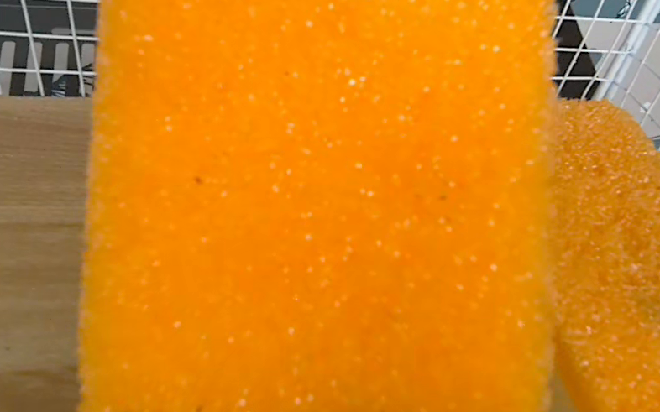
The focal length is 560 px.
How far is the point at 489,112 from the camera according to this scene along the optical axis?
0.07 meters

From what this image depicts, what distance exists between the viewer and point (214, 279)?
0.07 meters

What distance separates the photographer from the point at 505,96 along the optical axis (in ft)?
0.23

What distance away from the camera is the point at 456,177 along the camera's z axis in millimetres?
71

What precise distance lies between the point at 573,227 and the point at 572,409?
0.155ft

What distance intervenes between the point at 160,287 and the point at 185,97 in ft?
0.07

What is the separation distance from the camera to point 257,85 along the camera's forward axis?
0.224 ft

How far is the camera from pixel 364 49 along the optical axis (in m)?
0.07

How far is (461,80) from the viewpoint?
70mm

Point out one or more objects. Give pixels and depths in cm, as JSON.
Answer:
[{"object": "orange sponge", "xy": [311, 197], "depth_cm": 7.0}]

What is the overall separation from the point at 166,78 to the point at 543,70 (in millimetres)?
47

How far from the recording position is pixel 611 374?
0.405 ft

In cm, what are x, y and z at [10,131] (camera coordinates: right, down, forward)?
(-10.0, -2.2, 17.1)

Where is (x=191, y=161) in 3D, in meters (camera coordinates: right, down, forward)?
(-0.017, -0.005, 0.069)
